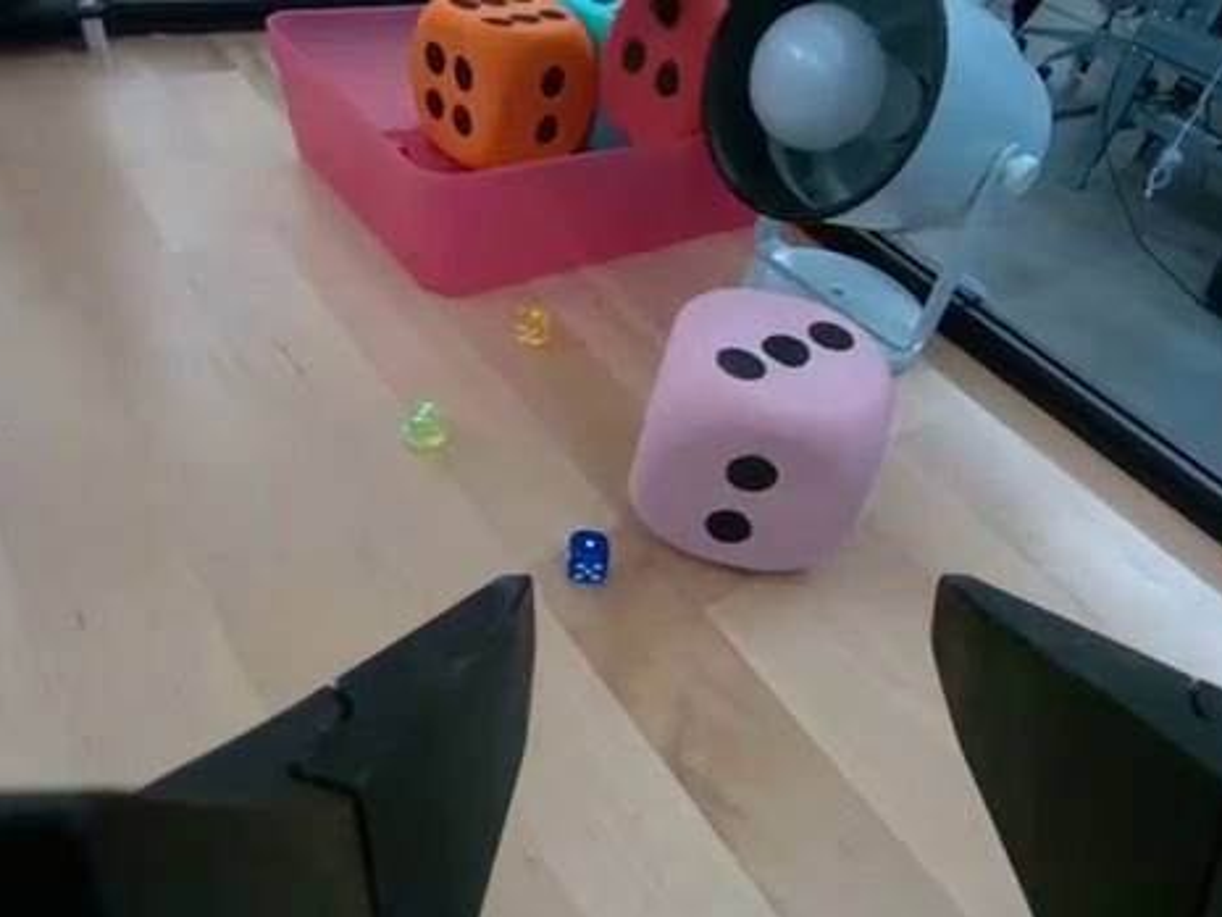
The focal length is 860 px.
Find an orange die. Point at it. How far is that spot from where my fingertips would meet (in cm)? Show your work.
Where the fingertips would meet: pixel (749, 611), depth ≈ 10.9 cm
Orange die: pixel (503, 80), depth ≈ 45.9 cm
Forward = object depth - fingertip depth = 45.9 - 10.9 = 35.0 cm
Right of the fingertips ≈ -9.9 cm
Down from the fingertips ≈ -22.7 cm
Distance = √(forward² + right² + down²) = √(35.0² + (-9.9)² + (-22.7)²) = 42.9 cm
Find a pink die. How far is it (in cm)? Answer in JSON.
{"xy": [766, 429], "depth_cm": 27.5}
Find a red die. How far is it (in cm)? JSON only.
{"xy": [660, 77], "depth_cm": 45.9}
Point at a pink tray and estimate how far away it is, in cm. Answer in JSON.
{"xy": [479, 227], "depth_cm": 39.0}
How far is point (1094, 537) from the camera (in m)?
0.377
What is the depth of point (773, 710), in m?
0.285
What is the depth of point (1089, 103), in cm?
354.4
